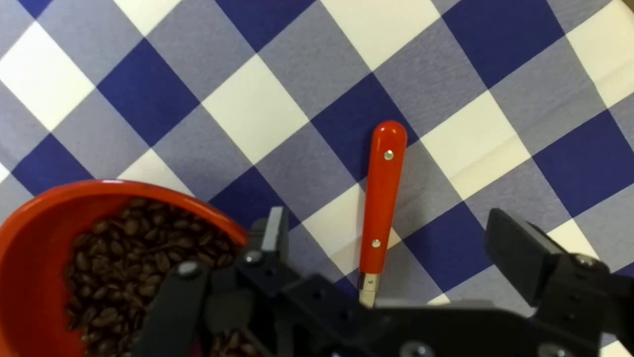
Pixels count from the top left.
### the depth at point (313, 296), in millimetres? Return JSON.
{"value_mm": 89}

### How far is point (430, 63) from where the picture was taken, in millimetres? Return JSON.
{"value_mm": 187}

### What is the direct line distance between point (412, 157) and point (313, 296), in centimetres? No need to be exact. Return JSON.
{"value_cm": 13}

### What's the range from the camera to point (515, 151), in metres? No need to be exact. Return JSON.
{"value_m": 0.20}

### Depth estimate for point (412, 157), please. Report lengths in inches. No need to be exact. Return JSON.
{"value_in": 8}

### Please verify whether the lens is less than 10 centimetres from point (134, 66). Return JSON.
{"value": false}

